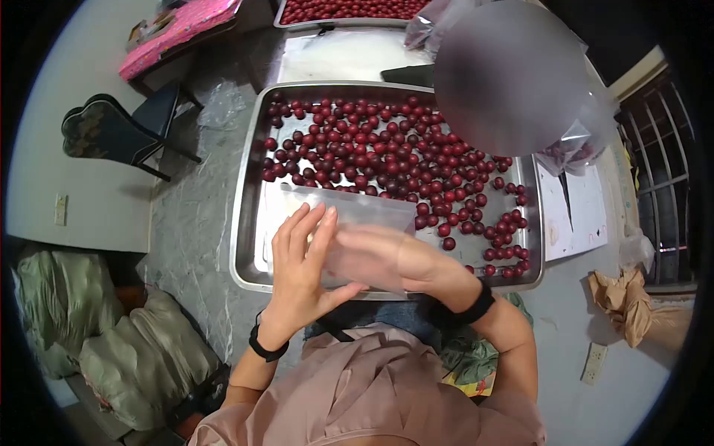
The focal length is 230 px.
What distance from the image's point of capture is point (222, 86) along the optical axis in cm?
127.9

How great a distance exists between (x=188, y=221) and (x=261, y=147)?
123.3 centimetres

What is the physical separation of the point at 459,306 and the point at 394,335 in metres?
0.278

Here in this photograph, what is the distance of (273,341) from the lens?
252 millimetres

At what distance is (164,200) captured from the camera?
122.6 cm

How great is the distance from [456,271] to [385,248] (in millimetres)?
85

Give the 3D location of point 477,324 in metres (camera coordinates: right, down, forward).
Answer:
(0.159, 0.136, 0.246)

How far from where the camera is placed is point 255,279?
0.349 metres

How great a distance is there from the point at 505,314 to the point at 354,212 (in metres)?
0.236

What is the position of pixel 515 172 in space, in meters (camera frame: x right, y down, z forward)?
(0.360, -0.109, 0.417)

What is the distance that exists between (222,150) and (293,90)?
1.284 m

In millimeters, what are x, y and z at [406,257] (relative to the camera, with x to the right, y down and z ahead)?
(47, 34, 207)

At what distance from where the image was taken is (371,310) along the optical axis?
586 mm

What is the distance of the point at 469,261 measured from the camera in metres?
0.383

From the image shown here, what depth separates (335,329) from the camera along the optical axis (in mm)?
482

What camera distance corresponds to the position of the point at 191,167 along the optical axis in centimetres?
126.1

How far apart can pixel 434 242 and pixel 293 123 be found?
356mm

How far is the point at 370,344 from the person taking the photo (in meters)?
0.353
